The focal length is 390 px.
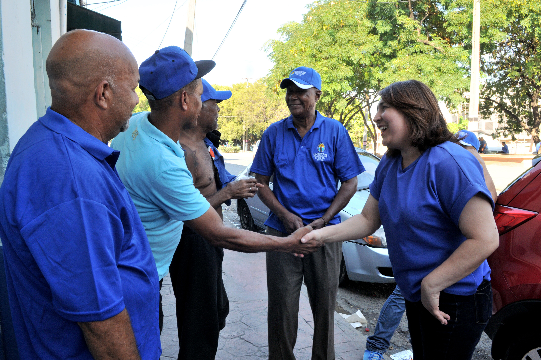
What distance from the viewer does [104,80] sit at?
4.14ft

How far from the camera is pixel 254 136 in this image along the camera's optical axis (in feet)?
219

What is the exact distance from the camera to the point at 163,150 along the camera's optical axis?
1910 millimetres

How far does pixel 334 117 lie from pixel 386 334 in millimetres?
24149

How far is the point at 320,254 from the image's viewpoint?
284 centimetres

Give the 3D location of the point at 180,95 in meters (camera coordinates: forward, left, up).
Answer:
(2.12, 0.49, 0.45)

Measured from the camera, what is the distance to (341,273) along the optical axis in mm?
4980

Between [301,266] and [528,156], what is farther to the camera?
[528,156]

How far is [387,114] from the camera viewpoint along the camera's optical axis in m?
2.02

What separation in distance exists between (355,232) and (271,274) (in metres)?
0.77

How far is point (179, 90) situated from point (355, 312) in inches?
135

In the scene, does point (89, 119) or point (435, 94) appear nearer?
point (89, 119)

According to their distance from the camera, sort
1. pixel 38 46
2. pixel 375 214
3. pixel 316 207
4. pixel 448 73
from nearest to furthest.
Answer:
pixel 375 214 < pixel 316 207 < pixel 38 46 < pixel 448 73

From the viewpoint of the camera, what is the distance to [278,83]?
18.4m

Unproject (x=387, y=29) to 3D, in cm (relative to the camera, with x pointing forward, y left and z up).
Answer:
(1606, -481, 619)

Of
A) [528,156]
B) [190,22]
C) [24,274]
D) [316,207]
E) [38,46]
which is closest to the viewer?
[24,274]

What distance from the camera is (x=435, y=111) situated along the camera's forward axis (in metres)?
1.96

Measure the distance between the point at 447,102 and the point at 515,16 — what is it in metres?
4.37

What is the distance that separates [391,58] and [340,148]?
15.8m

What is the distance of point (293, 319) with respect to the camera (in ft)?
9.39

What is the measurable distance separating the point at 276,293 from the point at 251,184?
0.86 metres

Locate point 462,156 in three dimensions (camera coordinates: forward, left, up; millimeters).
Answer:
(1818, -893, 111)

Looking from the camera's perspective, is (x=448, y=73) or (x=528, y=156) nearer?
(x=448, y=73)
